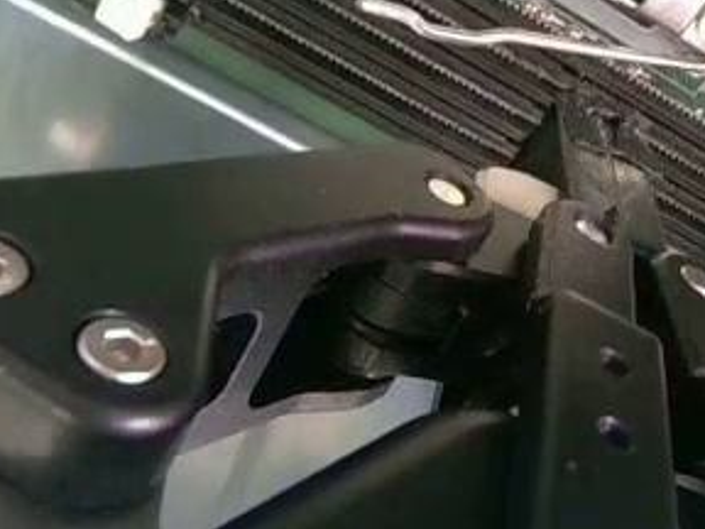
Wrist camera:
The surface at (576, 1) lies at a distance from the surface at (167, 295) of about 12.4 centimetres.
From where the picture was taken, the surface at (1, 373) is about 6.9 centimetres away.
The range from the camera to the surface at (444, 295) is 10.9 centimetres.
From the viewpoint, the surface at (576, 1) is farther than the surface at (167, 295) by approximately 9.7 centimetres.
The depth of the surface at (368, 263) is 10.6 centimetres.
